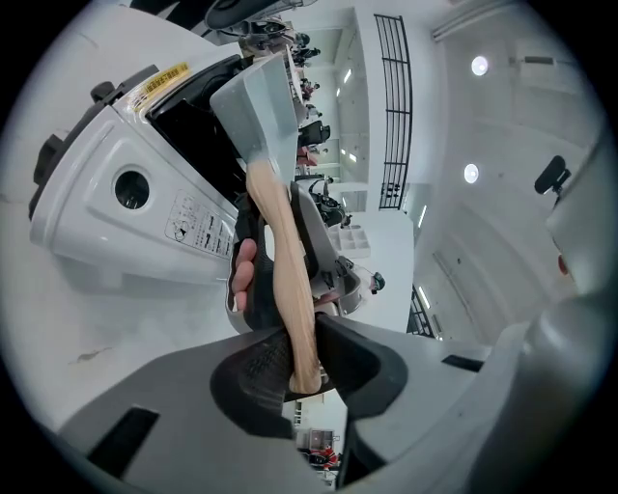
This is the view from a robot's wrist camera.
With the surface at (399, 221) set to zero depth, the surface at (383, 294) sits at -1.66 meters.
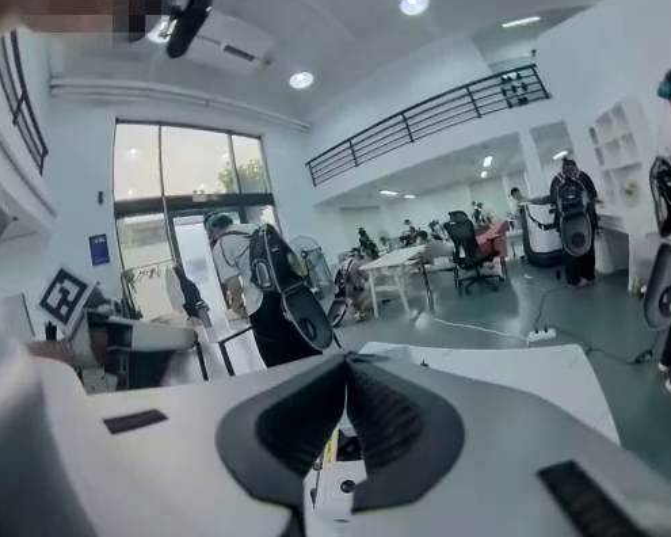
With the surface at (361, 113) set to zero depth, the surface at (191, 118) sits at -1.07 meters.
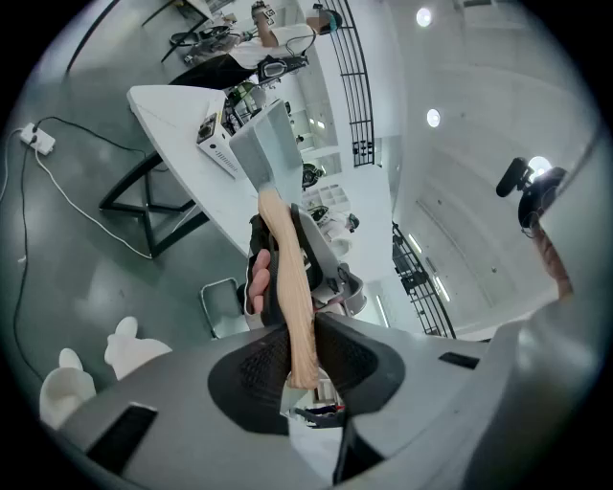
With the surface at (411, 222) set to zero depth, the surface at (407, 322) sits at -3.47 meters.
